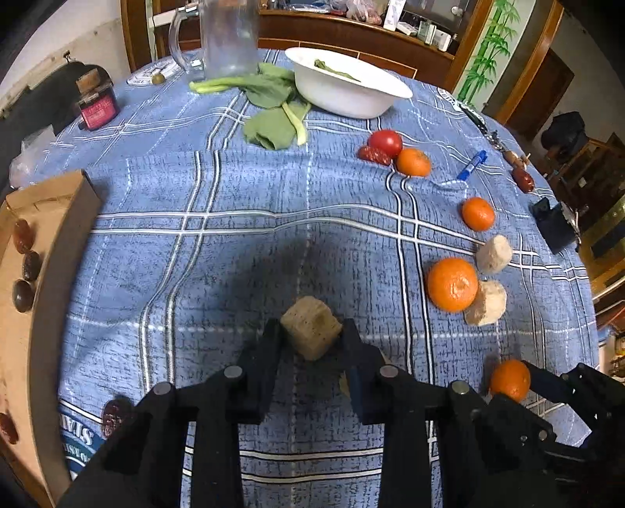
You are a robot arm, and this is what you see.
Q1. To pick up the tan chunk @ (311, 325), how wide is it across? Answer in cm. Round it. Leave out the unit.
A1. 3

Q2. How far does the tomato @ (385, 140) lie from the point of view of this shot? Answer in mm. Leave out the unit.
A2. 191

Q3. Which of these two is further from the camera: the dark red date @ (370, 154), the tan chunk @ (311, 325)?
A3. dark red date

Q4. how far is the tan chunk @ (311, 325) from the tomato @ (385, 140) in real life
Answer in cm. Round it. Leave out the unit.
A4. 18

